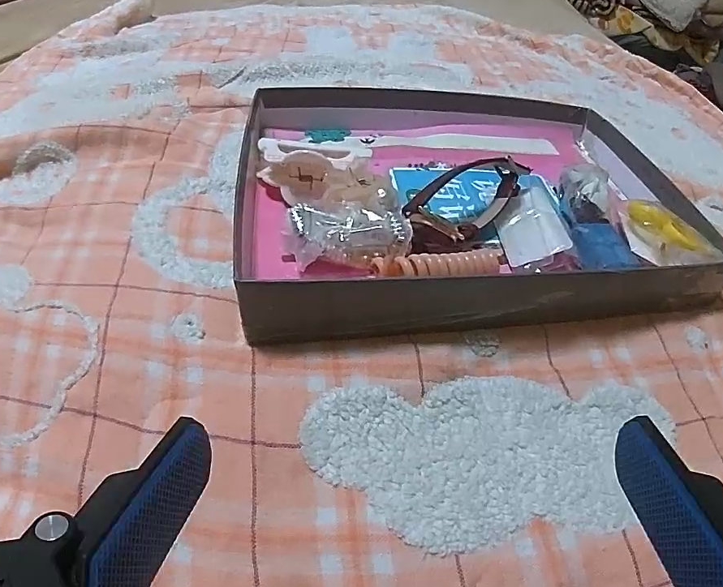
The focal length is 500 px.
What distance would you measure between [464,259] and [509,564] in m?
0.151

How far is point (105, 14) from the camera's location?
0.610 m

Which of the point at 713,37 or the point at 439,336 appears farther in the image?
the point at 713,37

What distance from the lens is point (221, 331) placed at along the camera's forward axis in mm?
237

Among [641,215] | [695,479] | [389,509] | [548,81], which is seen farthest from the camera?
[548,81]

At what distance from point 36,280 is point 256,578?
207mm

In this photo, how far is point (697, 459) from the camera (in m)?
0.202

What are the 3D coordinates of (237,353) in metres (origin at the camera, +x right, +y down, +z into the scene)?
(-0.058, 0.028, 0.228)

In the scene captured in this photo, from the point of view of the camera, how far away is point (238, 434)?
0.662ft

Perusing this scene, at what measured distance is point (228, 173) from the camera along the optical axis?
13.27 inches

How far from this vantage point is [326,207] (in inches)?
10.78

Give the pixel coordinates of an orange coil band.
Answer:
(440, 264)

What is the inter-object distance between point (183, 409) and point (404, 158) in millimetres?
243

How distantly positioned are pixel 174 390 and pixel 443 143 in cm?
28.7

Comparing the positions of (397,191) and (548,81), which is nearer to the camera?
(397,191)

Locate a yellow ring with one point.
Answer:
(659, 230)

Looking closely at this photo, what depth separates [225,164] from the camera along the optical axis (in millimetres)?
345

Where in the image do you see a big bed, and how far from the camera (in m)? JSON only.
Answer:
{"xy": [6, 113], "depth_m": 0.411}

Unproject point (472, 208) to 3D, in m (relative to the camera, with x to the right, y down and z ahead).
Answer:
(0.073, -0.056, 0.321)

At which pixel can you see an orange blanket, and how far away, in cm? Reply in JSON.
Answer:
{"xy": [411, 437], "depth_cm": 21.0}

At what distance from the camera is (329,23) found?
25.31 inches

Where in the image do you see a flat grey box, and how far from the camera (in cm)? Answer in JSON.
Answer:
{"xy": [492, 315], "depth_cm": 24.4}
